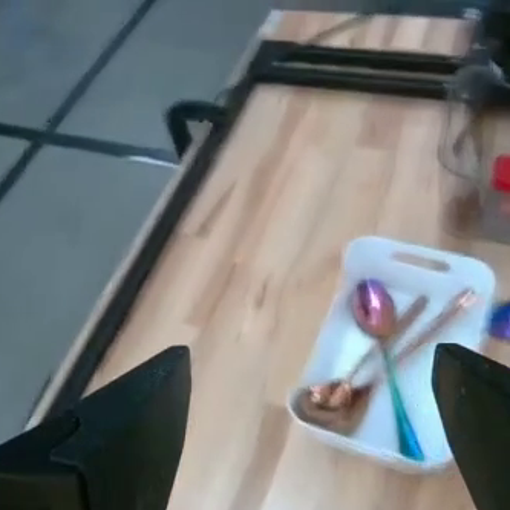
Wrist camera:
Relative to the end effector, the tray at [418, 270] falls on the right.
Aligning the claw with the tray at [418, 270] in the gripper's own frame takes 13.3 cm right and 10.4 cm down.
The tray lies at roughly 49.5 cm from the camera.
